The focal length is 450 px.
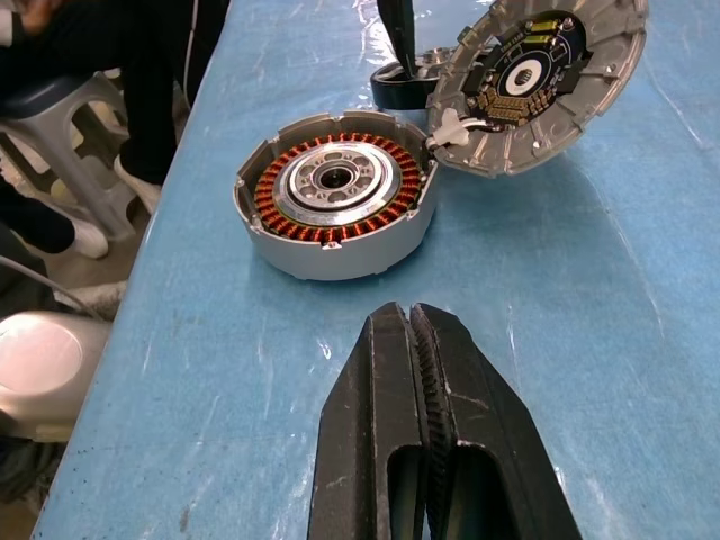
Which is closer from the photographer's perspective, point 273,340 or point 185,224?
point 273,340

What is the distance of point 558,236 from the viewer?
0.689ft

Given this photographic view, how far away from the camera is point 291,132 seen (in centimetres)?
22.7

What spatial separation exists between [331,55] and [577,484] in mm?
312

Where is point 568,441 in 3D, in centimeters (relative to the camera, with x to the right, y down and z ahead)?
(7.5, 5.7, 15.5)

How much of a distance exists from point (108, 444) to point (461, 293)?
15.4 cm

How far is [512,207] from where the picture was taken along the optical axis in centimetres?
22.4

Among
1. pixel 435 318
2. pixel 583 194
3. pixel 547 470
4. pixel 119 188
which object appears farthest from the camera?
pixel 119 188

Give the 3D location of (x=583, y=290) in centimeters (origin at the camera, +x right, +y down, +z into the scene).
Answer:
(9.8, 0.6, 19.1)

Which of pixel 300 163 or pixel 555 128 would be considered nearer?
pixel 555 128

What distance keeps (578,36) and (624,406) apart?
0.140 metres

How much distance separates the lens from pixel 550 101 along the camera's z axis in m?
0.172

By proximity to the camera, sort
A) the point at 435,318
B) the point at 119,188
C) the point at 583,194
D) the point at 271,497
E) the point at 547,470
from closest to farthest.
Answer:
the point at 547,470 < the point at 435,318 < the point at 271,497 < the point at 583,194 < the point at 119,188

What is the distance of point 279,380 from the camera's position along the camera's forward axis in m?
0.180

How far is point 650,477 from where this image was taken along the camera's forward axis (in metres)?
0.146

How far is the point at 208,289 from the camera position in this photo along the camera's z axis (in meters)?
0.210

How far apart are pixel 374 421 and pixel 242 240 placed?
17.7 centimetres

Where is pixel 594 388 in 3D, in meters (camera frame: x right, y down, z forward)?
(0.089, 0.042, 0.165)

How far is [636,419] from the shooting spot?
15.7cm

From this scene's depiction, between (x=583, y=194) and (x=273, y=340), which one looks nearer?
(x=273, y=340)

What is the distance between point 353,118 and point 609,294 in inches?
5.72

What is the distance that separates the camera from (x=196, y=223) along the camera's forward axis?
0.778 feet

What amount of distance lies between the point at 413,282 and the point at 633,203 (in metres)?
0.119
